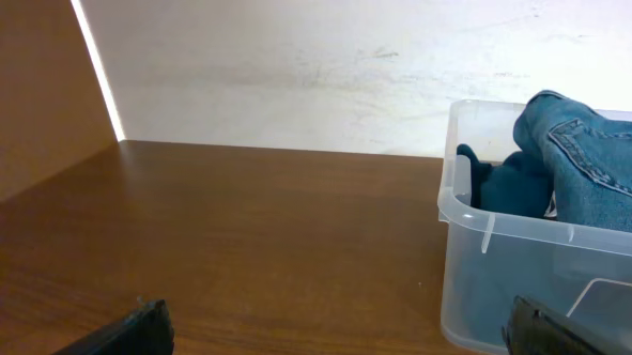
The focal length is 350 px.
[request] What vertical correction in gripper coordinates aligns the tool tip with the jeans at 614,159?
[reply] Down by 2.4 cm.
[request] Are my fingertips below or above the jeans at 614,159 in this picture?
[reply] Below.
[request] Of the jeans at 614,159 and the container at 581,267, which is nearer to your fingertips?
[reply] The container.
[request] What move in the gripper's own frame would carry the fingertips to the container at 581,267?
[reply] Right by 14.1 cm, down by 5.7 cm and forward by 9.3 cm.
